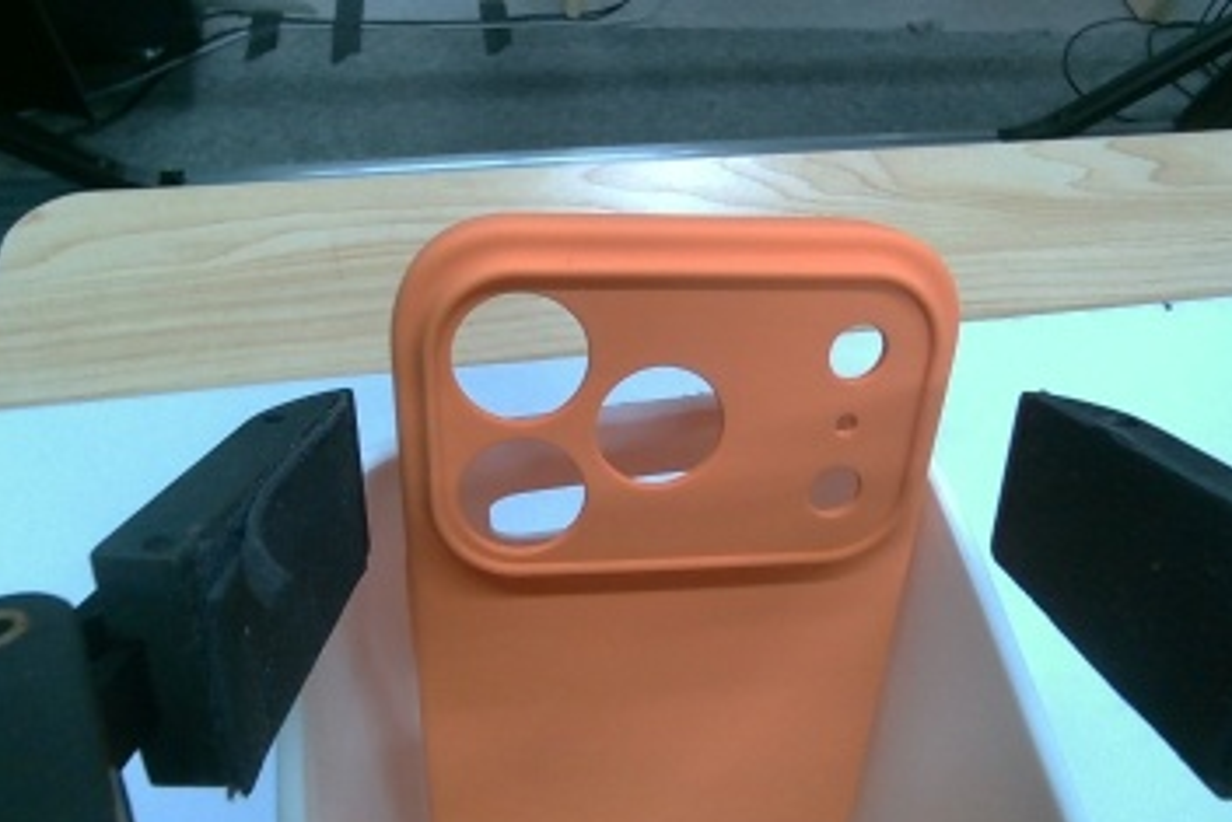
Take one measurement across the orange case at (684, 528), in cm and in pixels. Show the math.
Actual span ≈ 6.2 cm
Endpoints: (407, 528), (911, 528)
Apparent span = 911 − 407 = 504 px
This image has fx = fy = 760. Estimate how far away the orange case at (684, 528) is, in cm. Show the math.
Distance from the camera = focal length × actual span / apparent span = 760 × 6.2 / 504 = 9.3 cm
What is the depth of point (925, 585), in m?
0.098
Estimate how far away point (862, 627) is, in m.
0.101
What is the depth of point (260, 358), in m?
0.249
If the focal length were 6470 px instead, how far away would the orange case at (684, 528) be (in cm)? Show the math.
Distance from the camera = focal length × actual span / apparent span = 6470 × 6.2 / 504 = 79.6 cm
